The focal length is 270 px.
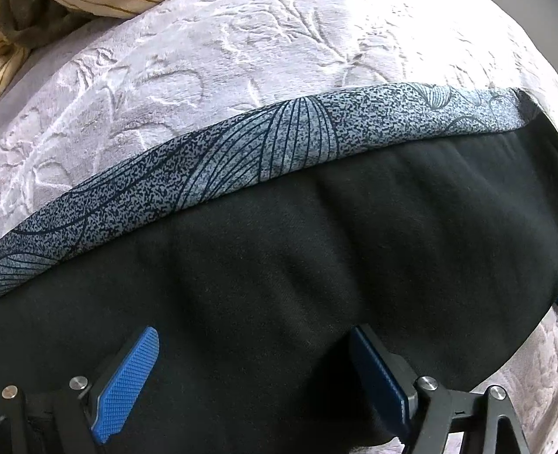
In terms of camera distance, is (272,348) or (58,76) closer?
(272,348)

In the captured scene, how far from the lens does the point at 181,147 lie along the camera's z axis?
0.112m

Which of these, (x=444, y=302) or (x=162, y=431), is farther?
(x=444, y=302)

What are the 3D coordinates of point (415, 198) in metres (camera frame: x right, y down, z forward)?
(0.076, -0.017, 0.138)

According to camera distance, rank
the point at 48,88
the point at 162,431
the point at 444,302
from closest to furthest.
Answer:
1. the point at 162,431
2. the point at 444,302
3. the point at 48,88

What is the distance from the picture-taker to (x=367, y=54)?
14.8 centimetres

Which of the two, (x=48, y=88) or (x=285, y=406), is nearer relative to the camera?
(x=285, y=406)

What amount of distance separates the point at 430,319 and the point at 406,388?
0.061m

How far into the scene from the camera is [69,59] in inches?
6.38

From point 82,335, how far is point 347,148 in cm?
17.8

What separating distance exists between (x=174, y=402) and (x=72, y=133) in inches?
6.99

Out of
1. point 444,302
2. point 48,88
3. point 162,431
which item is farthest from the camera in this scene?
point 48,88

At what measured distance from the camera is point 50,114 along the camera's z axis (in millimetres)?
144

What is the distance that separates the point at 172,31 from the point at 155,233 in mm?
160

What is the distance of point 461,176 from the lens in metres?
0.140

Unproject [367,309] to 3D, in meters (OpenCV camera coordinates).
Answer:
(0.043, 0.038, 0.121)

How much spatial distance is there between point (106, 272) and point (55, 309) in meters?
0.047

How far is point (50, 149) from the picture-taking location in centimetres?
13.4

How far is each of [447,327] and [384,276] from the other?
0.157ft

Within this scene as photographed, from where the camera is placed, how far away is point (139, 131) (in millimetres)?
131

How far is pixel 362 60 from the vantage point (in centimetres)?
14.7

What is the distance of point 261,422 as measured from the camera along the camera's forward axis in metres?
0.104

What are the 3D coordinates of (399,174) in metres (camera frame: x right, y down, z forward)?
(0.069, -0.031, 0.142)
